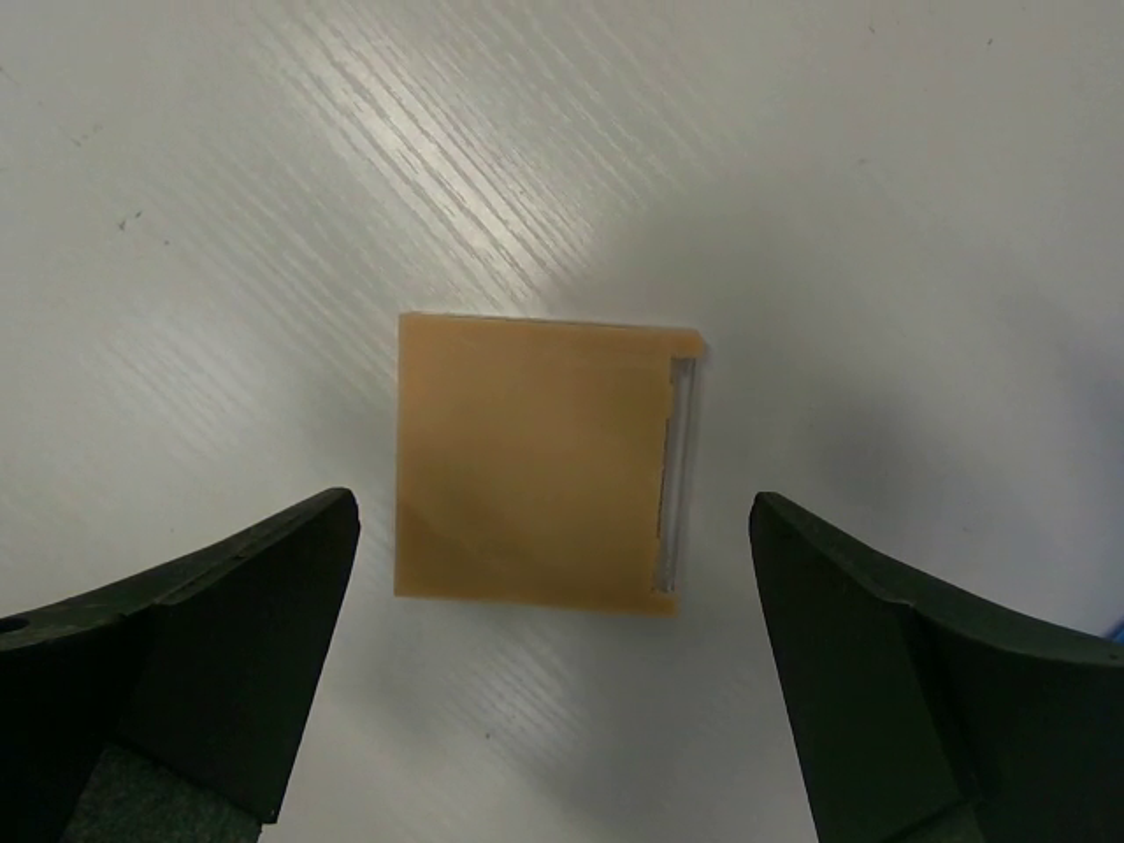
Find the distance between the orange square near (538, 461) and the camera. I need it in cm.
15.7 cm.

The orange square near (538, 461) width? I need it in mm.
68 mm.

